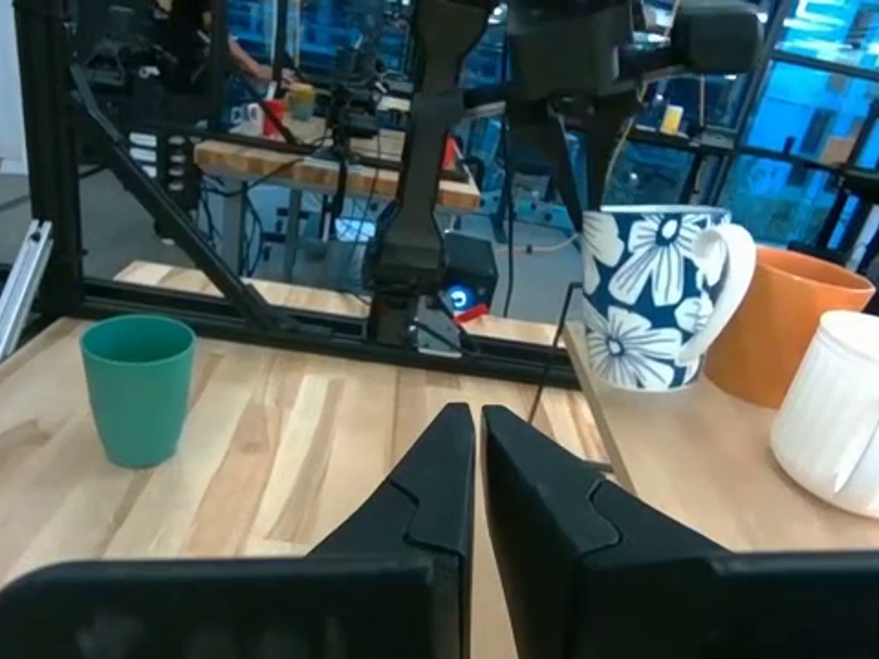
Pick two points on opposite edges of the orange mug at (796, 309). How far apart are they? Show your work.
Physical size ~ 11.7 cm
Edge pixels: (754, 401), (820, 260)
Size in the image = sqrt((820 - 754)**2 + (401 - 260)**2) = 156 px
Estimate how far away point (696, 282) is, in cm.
33.7
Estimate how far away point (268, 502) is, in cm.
45.4
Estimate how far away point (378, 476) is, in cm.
50.4
